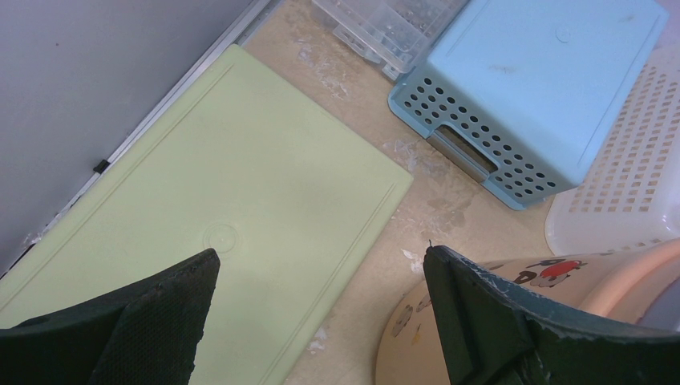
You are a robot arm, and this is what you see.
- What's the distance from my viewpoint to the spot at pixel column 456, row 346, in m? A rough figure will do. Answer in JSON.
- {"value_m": 0.12}
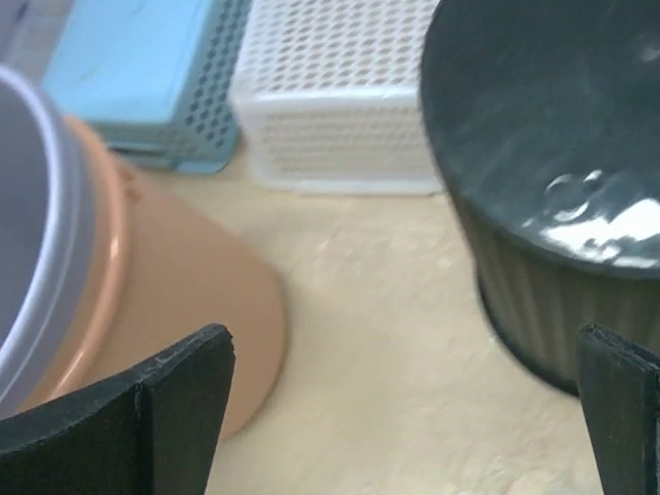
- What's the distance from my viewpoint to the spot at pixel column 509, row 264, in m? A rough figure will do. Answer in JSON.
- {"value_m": 0.23}
